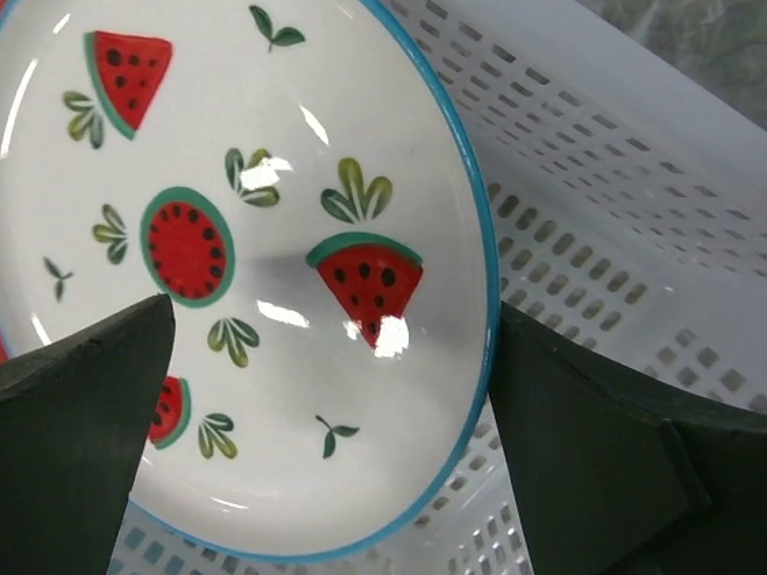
I need to line up with the white plate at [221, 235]. How far sideways?
=> 0.031 meters to the left
How far forward until the jaws are level with the white plate?
=> 0.025 meters
